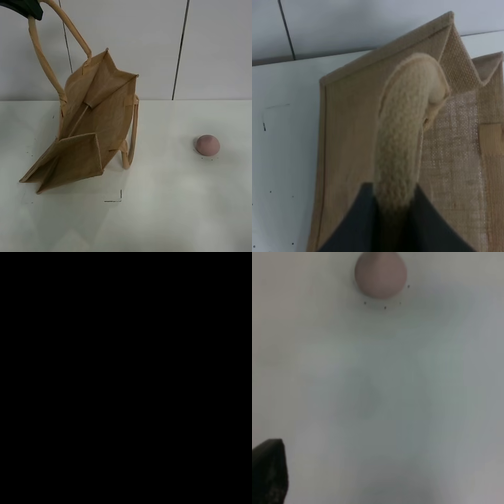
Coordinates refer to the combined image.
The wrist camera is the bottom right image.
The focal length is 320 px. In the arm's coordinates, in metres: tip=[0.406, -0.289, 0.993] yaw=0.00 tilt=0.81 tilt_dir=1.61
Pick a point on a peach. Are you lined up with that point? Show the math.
Peach: pixel (380, 274)
Where the gripper would land, going straight down: (402, 498)
Gap right in the image ≈ -0.022 m
Gap up in the image ≈ 0.256 m
Image right, in the arm's axes = (cos(yaw), sin(yaw)) = (cos(0.00), sin(0.00)) = (1.000, 0.000)
Image up, in the arm's axes = (-sin(yaw), cos(yaw)) = (0.000, 1.000)
Move = gap right * image right + gap up * image up = -0.022 * (1.000, 0.000) + 0.256 * (0.000, 1.000) = (-0.022, 0.256) m
Target = tip + move = (0.406, -0.289) + (-0.022, 0.256) = (0.384, -0.033) m
Length of the move = sqrt((-0.022)^2 + 0.256^2) = 0.257 m
Lined up (within 0.02 m)? 0.257 >= 0.02, so no
